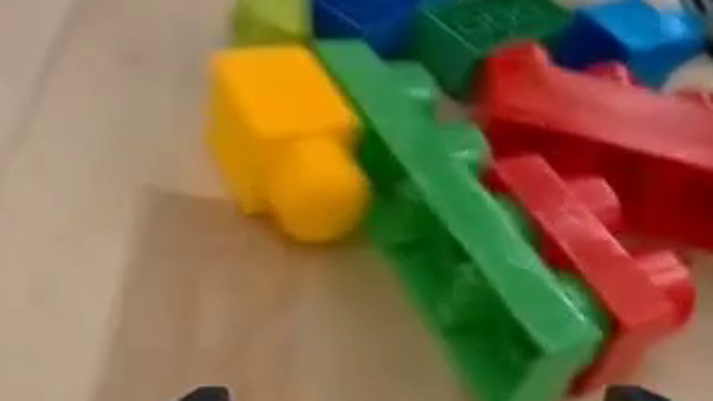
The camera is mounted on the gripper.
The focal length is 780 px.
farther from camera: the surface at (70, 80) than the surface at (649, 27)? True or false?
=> False.
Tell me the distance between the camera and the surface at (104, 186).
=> 230 millimetres.
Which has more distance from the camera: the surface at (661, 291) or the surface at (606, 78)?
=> The surface at (606, 78).
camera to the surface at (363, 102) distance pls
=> 229 millimetres.
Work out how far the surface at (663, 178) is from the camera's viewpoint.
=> 247 millimetres.
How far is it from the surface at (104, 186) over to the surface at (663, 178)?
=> 172 millimetres.
